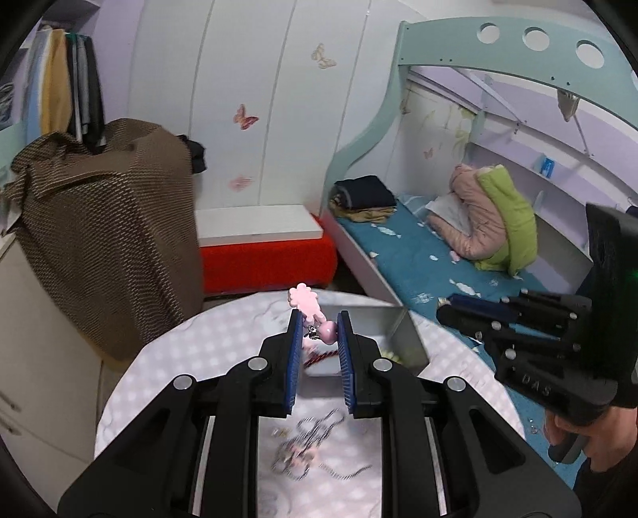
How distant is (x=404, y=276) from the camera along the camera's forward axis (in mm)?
956

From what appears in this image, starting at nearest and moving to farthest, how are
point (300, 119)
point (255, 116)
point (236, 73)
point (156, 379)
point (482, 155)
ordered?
point (156, 379) < point (236, 73) < point (255, 116) < point (300, 119) < point (482, 155)

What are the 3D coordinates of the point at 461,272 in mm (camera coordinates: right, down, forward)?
(705, 81, 1065)

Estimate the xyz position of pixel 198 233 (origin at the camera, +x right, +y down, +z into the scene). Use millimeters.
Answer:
(-551, -105, 1019)

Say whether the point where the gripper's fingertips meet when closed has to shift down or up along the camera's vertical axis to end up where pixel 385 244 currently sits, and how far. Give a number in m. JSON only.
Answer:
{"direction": "up", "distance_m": 0.091}

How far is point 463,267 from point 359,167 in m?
0.831

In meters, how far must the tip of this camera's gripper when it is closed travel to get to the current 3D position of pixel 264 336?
0.209

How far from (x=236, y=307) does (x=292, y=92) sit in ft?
3.670

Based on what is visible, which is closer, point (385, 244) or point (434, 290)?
point (434, 290)

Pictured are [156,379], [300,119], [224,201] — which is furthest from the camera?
[224,201]

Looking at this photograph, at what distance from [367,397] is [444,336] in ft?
1.198

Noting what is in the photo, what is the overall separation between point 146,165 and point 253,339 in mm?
506

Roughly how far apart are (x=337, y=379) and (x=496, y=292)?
114.7cm

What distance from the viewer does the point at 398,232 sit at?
125.5 cm

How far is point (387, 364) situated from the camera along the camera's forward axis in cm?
7.5

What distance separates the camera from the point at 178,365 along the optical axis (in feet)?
0.804

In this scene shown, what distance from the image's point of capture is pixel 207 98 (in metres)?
0.890

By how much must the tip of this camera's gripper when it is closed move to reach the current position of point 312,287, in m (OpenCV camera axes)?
(-0.036, 0.137, 1.240)

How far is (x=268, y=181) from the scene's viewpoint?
1272mm

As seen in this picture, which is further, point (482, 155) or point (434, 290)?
point (482, 155)

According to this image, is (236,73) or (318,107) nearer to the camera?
(236,73)

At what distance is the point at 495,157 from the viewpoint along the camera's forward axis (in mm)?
1353

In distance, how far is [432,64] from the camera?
2.678ft

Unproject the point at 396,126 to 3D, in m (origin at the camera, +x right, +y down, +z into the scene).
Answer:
(0.473, -0.801, 1.307)

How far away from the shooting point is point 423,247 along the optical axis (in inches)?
46.71

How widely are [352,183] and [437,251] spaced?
0.583 m

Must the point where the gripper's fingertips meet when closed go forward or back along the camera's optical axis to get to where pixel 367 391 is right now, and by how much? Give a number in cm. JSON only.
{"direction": "back", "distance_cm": 6.5}
